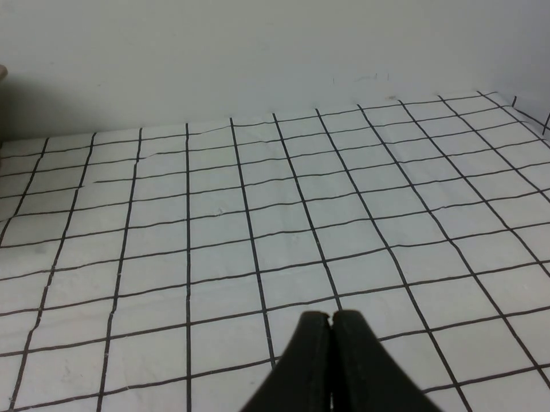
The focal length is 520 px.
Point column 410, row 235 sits 45 cm from the camera.
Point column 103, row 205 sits 53 cm from the camera.
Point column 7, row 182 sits 57 cm from the camera.
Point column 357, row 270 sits 42 cm from the camera.
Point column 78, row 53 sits 60 cm from the camera.
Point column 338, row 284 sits 41 cm from the camera.
